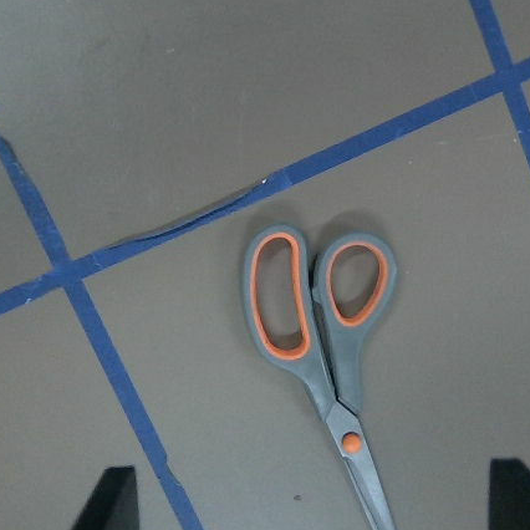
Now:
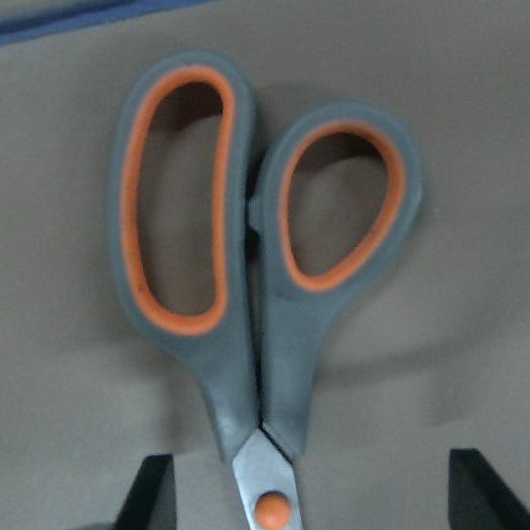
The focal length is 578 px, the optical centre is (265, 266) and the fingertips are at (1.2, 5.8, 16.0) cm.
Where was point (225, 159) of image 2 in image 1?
[297, 273]
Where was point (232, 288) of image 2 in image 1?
[311, 332]
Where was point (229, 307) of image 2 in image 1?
[311, 342]
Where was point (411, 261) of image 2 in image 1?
[399, 300]
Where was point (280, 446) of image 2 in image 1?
[349, 408]
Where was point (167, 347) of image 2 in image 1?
[285, 367]
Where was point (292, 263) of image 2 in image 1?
[338, 314]
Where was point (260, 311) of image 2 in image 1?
[327, 342]
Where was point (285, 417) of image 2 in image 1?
[349, 392]
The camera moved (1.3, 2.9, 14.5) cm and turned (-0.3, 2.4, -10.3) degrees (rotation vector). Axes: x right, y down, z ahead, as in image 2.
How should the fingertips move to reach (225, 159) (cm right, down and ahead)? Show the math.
Same point in image 1: (297, 273)
Lens distortion: small
Corrected for the turn = (297, 273) rotated by (0.3, -2.4, 10.3) degrees = (271, 273)
Parallax in y = 273 − 159 = 114 px
Pixels from centre = 273 − 266 = 7 px
Depth = (focal length × move down − pixels from centre × move ahead) / parallax = (578 × 2.9 − 7 × 14.5) / 114 = (1676.2 − 101.5) / 114 = 1574.7 / 114 = 13.8 cm
Right of the camera = (x − centre x) × depth / focal length = (225 − 265) × 13.8 / 578 = -1.0 cm
Down from the camera = (y − centre y) × depth / focal length = (159 − 266) × 13.8 / 578 = -2.6 cm
From the fingertips = (right, down, depth) − fingertips = (-1.0, -2.6, 13.8) − (1.2, 5.8, 16.0) = (-2.2, -8.4, -2.2) cm
Is that point where the fingertips would close? no
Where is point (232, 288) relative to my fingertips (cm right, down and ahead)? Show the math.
Same point in image 1: (311, 332)
Lens distortion: small
Corrected for the turn = (311, 332) rotated by (0.3, -2.4, 10.3) degrees = (275, 334)
Parallax in y = 334 − 288 = 46 px
Pixels from centre = 334 − 266 = 68 px
Depth = (focal length × move down − pixels from centre × move ahead) / parallax = (578 × 2.9 − 68 × 14.5) / 46 = (1676.2 − 986) / 46 = 690.2 / 46 = 15.0 cm
Right of the camera = (x − centre x) × depth / focal length = (232 − 265) × 15.0 / 578 = -0.9 cm
Down from the camera = (y − centre y) × depth / focal length = (288 − 266) × 15.0 / 578 = 0.6 cm
From the fingertips = (right, down, depth) − fingertips = (-0.9, 0.6, 15.0) − (1.2, 5.8, 16.0) = (-2.1, -5.2, -1.0) cm
Is that point where the fingertips would close? no
